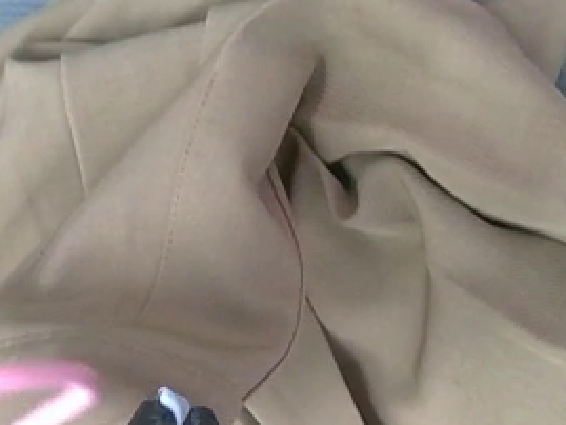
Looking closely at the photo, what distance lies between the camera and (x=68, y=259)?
222mm

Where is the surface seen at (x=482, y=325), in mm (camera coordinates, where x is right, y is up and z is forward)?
(58, -33, 246)

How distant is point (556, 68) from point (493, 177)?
0.151 feet

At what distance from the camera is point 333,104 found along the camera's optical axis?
10.74 inches

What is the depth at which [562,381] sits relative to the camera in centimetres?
23.5

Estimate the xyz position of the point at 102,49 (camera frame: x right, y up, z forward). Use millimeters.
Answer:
(-67, 60, 308)

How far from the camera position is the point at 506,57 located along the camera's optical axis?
9.87 inches

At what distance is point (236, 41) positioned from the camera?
0.834ft

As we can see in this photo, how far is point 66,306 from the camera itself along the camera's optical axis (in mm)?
212

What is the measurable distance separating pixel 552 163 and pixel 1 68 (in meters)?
0.218

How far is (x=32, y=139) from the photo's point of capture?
315mm

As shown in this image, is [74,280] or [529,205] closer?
[74,280]

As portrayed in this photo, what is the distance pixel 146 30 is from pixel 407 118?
110mm

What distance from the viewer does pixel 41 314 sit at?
8.27 inches

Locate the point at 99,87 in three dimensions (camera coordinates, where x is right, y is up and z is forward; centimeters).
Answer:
(-6.7, 4.5, 30.4)

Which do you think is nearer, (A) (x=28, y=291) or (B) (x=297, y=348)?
(A) (x=28, y=291)

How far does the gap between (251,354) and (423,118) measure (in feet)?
0.317

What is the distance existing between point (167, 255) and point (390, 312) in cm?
8.0

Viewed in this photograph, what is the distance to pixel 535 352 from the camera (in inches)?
9.36

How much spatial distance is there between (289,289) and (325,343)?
4.0cm
